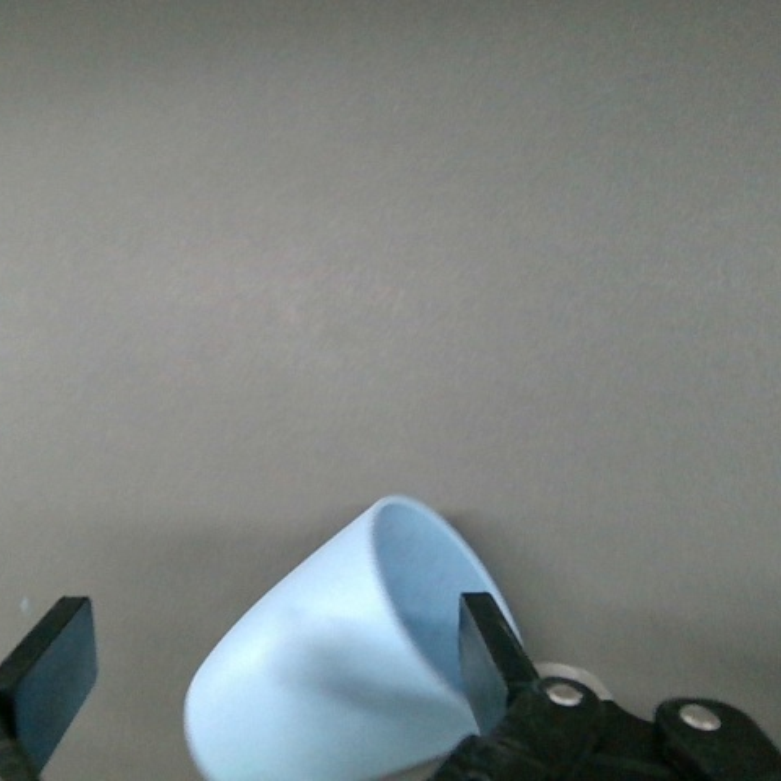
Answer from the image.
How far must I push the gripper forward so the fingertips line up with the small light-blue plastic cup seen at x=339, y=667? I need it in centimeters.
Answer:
0.6
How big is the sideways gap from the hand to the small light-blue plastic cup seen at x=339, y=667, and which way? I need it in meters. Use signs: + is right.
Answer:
0.016
